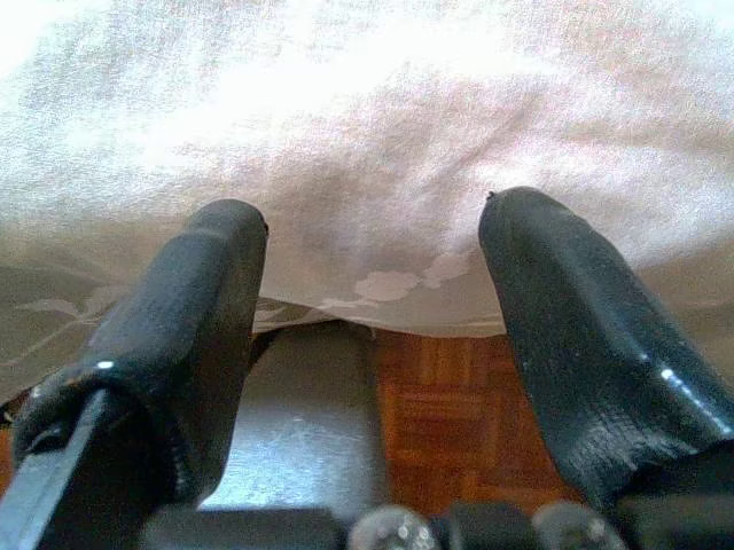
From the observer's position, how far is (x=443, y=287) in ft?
0.423

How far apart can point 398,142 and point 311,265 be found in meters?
0.041

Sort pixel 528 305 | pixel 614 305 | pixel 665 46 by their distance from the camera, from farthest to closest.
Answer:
pixel 665 46, pixel 528 305, pixel 614 305

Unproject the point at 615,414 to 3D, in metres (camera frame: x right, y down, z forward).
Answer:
(0.032, 0.019, 0.058)

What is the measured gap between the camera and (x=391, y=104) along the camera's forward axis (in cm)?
10.1

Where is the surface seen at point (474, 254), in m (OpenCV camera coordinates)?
(0.029, -0.003, 0.118)

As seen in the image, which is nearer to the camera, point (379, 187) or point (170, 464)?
point (170, 464)

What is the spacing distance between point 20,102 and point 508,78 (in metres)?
0.109

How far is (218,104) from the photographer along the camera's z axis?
0.338 ft

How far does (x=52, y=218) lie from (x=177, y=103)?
4.5 centimetres

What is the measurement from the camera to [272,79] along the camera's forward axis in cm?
10.2

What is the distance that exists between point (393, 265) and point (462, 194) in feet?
0.086

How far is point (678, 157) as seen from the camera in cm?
10.7

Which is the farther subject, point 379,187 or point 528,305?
point 379,187

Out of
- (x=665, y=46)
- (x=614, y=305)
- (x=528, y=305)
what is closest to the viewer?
(x=614, y=305)

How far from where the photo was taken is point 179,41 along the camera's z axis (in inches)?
3.99

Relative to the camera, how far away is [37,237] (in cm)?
12.1

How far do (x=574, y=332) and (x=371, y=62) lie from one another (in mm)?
70

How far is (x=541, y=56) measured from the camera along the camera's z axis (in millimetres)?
98

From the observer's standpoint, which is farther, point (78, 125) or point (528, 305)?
point (78, 125)

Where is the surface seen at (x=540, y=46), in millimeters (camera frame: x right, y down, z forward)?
(38, -47, 97)

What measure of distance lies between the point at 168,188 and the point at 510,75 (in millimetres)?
81

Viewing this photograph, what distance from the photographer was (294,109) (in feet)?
0.335
